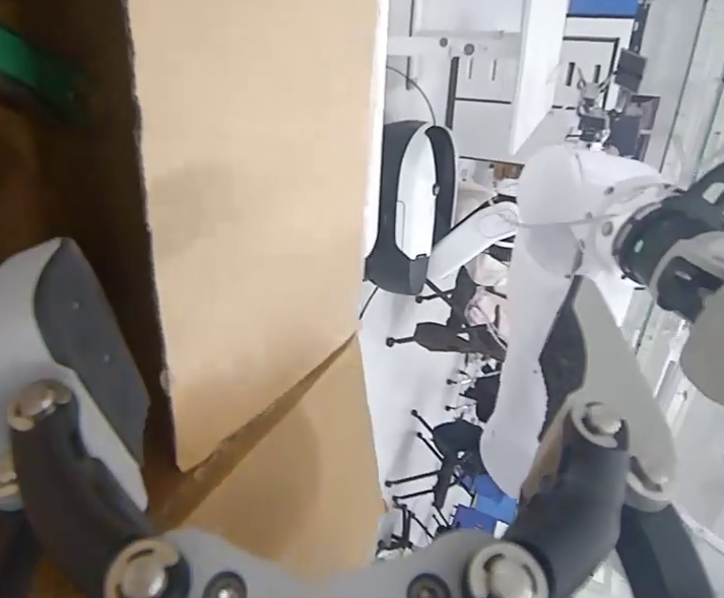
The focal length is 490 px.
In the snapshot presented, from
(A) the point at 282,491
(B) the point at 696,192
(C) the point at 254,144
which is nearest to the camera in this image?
(C) the point at 254,144

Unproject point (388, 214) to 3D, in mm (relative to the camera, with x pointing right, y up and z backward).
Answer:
(102, 320, -1828)

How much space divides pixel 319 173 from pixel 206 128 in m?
0.061

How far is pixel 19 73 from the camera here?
19.5 cm

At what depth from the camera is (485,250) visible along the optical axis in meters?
2.057

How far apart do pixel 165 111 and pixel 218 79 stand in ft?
0.067

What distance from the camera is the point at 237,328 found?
0.540 feet

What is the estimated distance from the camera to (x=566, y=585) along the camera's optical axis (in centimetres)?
6.5

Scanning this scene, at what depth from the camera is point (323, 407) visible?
229 millimetres

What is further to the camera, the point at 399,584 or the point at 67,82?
the point at 67,82

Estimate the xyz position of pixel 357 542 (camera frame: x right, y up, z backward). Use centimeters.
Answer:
(-0.2, -13.1, -27.2)

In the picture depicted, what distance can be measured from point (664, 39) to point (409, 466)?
6.085m

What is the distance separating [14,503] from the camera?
0.078 m

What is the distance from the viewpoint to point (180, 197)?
0.414ft

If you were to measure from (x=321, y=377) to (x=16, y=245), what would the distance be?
6.67 inches

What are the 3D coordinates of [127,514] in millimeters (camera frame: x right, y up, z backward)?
(-35, -32, -72)

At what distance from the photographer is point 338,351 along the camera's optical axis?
0.790 feet

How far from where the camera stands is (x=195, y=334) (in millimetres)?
147

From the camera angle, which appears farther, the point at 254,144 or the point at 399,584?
the point at 254,144

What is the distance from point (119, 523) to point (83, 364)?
34 mm

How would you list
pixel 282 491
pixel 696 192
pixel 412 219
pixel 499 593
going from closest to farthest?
pixel 499 593, pixel 282 491, pixel 696 192, pixel 412 219

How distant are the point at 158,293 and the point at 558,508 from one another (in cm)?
10.6

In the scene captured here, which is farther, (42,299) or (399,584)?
(42,299)
